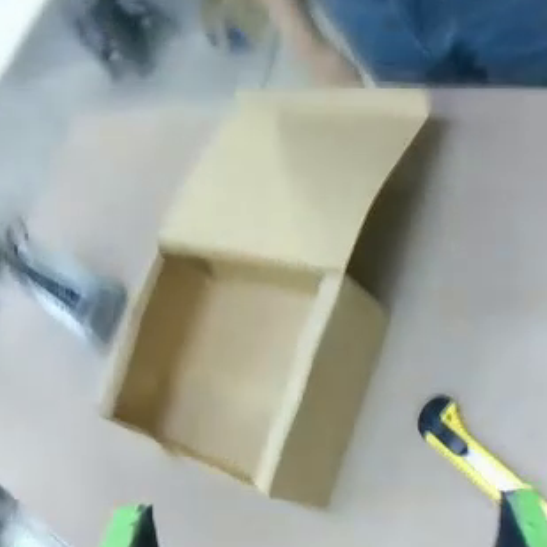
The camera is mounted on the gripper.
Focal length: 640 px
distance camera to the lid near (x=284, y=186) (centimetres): 58
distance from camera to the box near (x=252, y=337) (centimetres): 65
